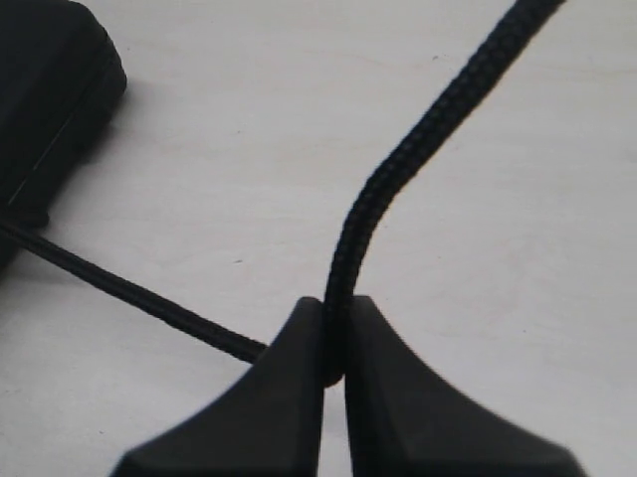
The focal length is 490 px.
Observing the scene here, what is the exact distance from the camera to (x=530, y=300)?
240mm

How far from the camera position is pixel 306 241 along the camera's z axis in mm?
259

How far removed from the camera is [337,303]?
10.9cm

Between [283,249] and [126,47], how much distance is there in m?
0.196

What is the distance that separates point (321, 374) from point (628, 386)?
7.40 inches

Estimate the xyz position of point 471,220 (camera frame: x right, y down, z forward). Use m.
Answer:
(0.082, 0.000, 0.263)

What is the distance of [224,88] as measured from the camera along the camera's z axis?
1.045ft

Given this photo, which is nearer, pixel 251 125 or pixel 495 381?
pixel 495 381

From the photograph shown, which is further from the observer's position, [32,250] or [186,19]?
[186,19]

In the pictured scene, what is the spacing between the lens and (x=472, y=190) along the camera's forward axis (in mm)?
272

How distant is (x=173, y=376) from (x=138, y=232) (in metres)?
0.081

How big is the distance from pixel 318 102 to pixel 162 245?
130 mm

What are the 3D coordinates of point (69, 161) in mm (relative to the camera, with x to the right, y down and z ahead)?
(-136, -32, 272)

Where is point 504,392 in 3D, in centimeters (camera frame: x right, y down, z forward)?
(8.3, 7.7, 21.9)

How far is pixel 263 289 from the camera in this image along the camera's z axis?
24.7cm

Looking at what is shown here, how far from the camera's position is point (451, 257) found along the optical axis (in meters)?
0.252

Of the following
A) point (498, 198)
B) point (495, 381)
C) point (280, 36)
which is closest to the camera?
point (495, 381)

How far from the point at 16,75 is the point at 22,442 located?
168 mm

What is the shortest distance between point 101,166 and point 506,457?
0.929ft

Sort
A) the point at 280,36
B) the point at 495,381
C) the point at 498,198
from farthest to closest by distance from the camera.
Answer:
the point at 280,36 → the point at 498,198 → the point at 495,381

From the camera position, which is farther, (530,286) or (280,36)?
(280,36)

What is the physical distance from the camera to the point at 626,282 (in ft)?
0.796

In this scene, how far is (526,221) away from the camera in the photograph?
10.28 inches
